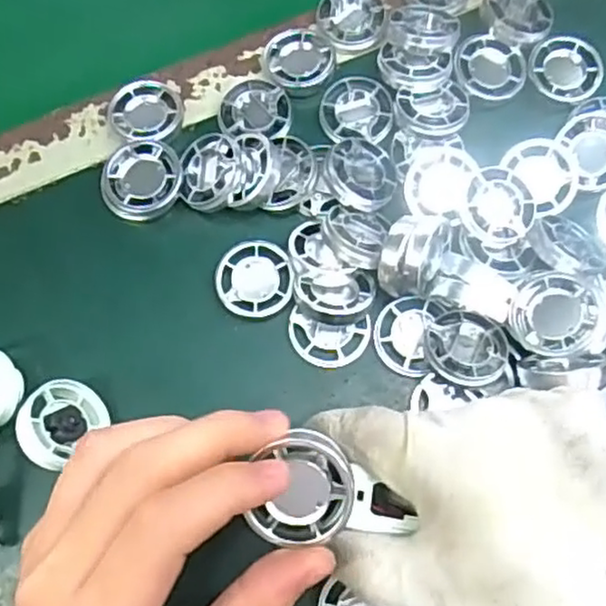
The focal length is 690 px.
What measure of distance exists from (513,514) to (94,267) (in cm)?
24.2

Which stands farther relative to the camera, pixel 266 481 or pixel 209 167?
pixel 209 167

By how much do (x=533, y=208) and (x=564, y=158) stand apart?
0.112ft

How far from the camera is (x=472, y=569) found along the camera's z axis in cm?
21.4

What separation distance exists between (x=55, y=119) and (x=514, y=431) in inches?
11.66

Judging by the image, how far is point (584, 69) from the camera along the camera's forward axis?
36.8cm

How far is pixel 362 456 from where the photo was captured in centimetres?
24.1

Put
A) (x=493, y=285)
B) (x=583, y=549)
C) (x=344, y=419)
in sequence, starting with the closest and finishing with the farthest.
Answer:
(x=583, y=549)
(x=344, y=419)
(x=493, y=285)

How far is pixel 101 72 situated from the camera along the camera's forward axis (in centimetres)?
40.5

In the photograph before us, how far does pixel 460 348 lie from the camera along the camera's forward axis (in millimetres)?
318

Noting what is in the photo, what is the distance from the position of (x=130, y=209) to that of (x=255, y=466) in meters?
0.183

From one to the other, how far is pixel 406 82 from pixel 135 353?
0.199 metres

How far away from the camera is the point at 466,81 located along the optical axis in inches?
14.39

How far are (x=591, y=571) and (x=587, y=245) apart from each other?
0.582 feet

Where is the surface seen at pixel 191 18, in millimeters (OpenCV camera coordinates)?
(-67, -172, 419)

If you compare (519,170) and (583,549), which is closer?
(583,549)

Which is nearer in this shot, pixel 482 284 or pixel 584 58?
pixel 482 284

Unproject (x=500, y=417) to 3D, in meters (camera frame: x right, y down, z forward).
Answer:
(0.067, 0.039, 0.230)

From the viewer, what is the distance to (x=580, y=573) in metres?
0.207

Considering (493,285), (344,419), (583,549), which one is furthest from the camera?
(493,285)

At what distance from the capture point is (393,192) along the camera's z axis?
1.158 feet

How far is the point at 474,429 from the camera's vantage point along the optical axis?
0.226 metres

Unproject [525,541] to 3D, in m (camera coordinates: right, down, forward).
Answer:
(0.068, 0.073, 0.208)
